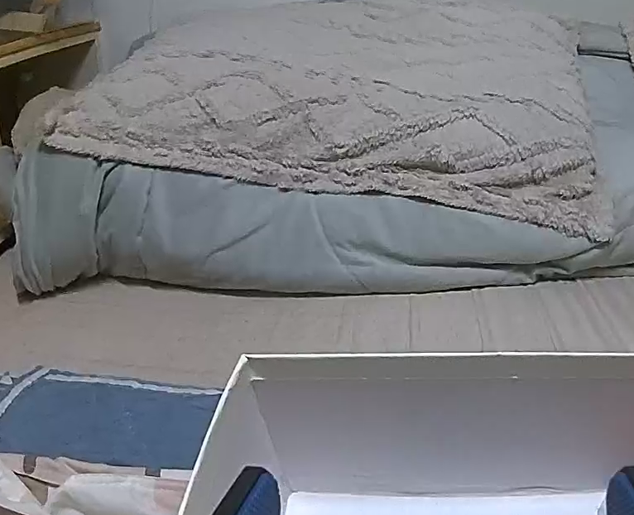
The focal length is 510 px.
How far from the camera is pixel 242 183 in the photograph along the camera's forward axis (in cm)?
55.6

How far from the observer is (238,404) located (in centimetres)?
23.1

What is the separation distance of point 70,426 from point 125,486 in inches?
4.26

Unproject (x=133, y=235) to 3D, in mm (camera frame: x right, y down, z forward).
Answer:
(-207, -30, 548)

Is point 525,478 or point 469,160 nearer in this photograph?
point 525,478

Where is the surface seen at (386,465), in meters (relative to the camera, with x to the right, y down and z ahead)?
(0.037, 0.117, 0.268)

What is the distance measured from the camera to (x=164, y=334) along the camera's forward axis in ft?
1.635

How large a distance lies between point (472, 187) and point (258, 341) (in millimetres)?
274

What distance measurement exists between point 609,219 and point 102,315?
57.4cm

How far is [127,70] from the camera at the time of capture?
0.623m

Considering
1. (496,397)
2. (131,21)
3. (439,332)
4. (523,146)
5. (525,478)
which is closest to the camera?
(496,397)

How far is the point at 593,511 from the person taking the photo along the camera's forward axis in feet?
0.798

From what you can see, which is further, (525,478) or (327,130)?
(327,130)

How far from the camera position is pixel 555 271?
1.704 ft

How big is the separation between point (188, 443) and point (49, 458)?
11.2 cm

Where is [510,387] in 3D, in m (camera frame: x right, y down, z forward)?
(0.091, 0.062, 0.224)

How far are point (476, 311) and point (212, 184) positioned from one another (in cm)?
31.4

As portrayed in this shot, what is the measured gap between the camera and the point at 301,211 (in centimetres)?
54.6

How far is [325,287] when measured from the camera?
21.16 inches

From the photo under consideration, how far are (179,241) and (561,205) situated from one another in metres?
0.417

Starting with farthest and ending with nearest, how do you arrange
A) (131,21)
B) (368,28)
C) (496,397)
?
1. (131,21)
2. (368,28)
3. (496,397)

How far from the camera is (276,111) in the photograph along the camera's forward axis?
1.852ft

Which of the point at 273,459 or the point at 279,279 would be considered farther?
the point at 279,279
